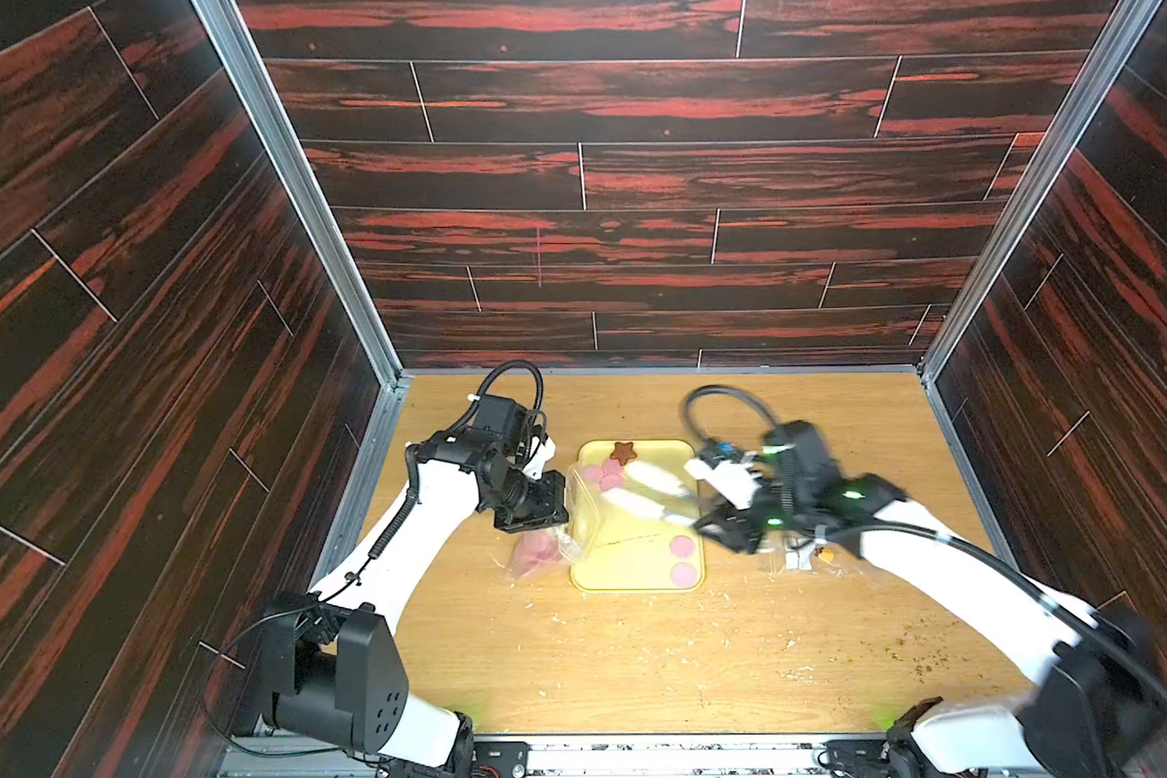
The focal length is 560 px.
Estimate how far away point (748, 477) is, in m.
0.705
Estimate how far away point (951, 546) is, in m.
0.511
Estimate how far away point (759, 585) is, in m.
0.920
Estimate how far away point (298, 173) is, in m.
0.878
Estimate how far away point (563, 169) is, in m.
0.885
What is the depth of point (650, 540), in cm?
97.5
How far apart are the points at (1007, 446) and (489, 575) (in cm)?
93.7
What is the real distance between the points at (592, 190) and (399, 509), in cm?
62.1
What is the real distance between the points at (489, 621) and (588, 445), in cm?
36.4
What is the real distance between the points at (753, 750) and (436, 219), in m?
0.961
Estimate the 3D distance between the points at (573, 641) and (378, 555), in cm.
46.8
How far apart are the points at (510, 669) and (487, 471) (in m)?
0.399
